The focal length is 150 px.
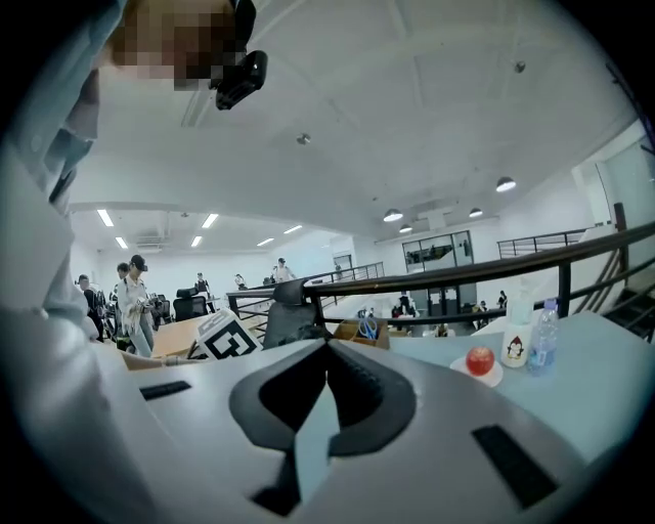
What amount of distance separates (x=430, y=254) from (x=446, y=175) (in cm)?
345.3

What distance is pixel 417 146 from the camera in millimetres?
2774

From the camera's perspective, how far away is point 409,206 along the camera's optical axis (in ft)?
18.841

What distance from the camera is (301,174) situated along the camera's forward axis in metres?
3.151

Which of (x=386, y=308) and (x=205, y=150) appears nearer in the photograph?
(x=205, y=150)

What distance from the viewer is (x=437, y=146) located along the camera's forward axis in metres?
2.681

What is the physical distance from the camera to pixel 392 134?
248.4cm

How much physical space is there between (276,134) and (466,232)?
7.734 meters

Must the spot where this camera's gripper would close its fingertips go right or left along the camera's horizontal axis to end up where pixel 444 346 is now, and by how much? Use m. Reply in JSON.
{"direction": "right", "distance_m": 0.429}

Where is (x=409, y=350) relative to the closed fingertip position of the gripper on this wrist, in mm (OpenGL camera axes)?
(310, -281, -395)

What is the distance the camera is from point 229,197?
195.7cm

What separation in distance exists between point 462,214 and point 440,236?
1.373m

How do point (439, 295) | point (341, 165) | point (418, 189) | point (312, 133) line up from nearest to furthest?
point (312, 133)
point (341, 165)
point (418, 189)
point (439, 295)

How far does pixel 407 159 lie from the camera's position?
10.454 ft

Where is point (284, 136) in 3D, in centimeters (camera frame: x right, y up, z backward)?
(-84.8, 232.2, -229.4)

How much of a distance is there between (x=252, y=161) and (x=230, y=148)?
1.380 feet

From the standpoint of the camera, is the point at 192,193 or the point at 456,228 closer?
the point at 192,193

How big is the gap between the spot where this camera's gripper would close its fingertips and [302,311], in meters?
0.776

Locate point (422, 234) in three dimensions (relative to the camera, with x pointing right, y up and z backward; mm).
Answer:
(4072, 1245, -6167)

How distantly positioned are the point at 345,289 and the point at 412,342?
433 millimetres

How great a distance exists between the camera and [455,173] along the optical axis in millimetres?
3565

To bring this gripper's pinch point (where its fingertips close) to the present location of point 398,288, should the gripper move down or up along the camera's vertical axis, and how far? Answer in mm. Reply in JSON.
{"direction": "down", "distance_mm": 69}

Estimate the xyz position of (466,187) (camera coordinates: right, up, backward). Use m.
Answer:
(4.952, 2.743, -4.181)

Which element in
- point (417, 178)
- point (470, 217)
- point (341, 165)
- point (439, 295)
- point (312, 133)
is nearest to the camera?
point (312, 133)

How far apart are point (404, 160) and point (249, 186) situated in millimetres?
3628

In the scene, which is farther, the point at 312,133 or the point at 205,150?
the point at 312,133

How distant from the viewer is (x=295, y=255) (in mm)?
6285
